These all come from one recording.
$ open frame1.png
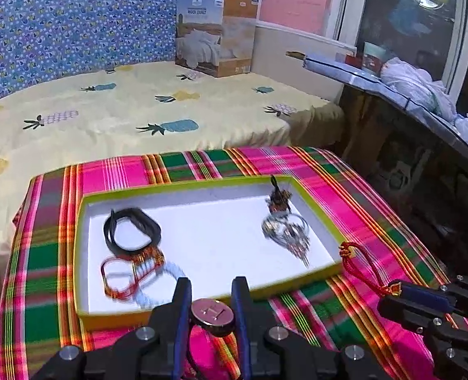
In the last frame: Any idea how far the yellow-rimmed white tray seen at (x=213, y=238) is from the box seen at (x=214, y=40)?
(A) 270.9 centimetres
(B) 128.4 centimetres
B
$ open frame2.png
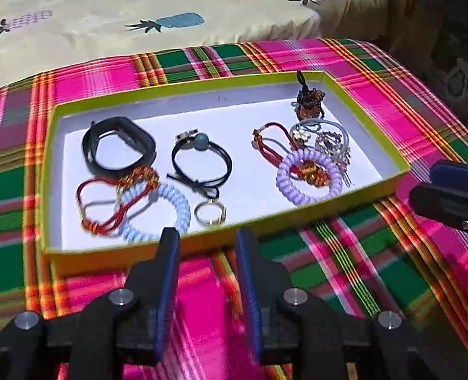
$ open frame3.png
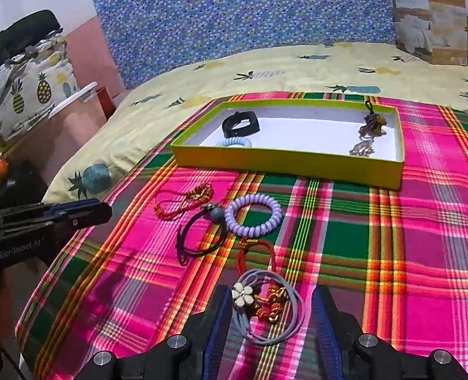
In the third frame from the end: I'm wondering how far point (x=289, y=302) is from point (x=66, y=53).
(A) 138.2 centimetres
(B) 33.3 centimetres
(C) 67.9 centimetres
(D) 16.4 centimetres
A
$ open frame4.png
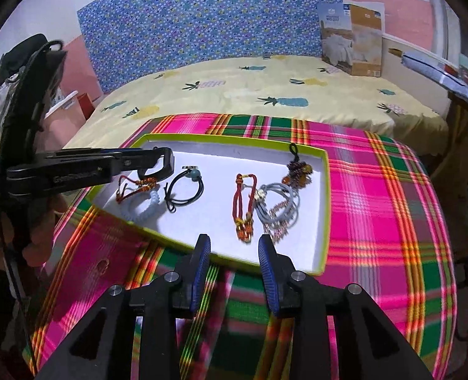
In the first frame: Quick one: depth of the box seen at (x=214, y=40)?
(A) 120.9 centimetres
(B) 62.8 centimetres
A
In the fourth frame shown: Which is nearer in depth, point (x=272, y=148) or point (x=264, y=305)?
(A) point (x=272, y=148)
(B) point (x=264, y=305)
B
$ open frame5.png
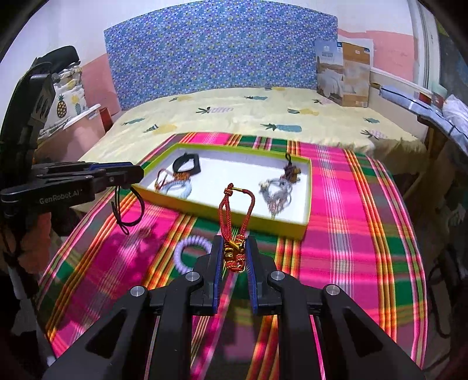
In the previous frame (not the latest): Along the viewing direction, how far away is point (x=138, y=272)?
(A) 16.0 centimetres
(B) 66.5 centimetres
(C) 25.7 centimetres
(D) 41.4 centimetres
A
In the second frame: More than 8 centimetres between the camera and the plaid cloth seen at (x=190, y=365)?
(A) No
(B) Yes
B
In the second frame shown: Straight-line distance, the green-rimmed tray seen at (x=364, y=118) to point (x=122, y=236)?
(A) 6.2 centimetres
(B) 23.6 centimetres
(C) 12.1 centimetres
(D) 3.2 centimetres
B
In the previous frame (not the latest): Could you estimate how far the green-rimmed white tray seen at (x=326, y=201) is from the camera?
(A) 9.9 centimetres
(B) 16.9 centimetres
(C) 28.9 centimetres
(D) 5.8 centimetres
B
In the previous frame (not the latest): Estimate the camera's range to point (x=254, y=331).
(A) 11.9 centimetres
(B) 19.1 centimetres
A
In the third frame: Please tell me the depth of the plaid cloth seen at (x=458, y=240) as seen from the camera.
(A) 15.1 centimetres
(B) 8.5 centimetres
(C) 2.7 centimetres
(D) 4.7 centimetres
A
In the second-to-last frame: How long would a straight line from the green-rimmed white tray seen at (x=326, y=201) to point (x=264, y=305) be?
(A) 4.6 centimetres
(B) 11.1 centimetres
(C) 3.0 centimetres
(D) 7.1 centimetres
B
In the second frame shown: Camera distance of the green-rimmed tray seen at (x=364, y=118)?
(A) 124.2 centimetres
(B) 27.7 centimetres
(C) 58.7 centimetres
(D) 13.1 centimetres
B
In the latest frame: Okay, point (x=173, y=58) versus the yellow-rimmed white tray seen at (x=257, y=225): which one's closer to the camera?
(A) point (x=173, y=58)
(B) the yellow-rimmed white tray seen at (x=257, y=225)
B
